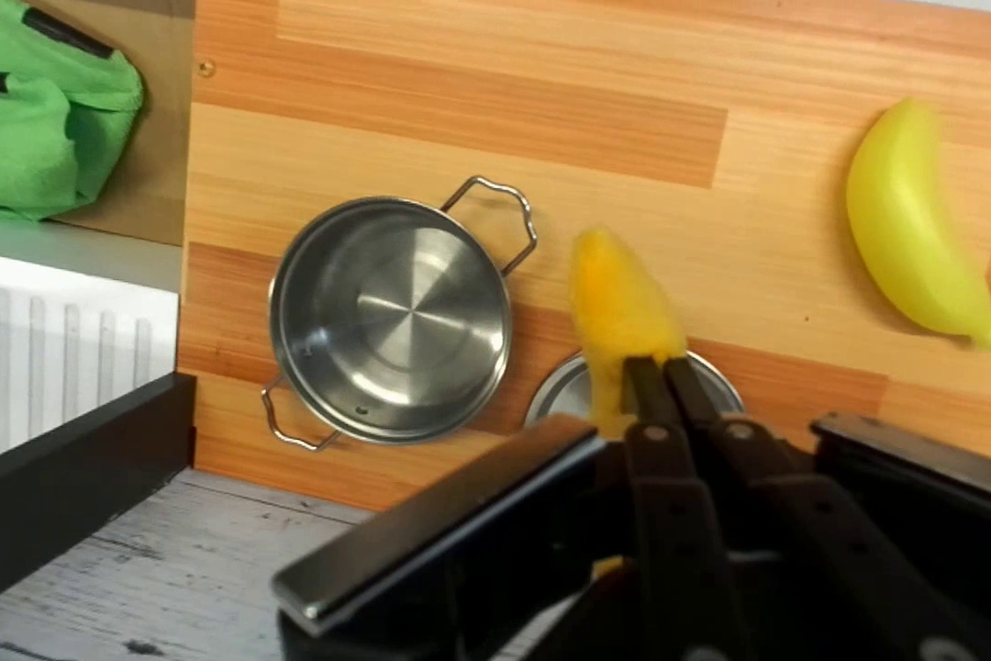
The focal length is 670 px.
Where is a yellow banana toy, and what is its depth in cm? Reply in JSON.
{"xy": [907, 230], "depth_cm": 24.1}
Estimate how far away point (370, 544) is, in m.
0.094
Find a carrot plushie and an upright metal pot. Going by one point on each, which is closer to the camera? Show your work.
Carrot plushie: pixel (618, 312), depth ~ 17.9 cm
Upright metal pot: pixel (387, 321), depth ~ 29.9 cm
Compare the depths: 17.9 < 29.9
Closer to the camera: carrot plushie
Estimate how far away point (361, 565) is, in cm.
8.9
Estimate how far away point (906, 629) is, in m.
0.070
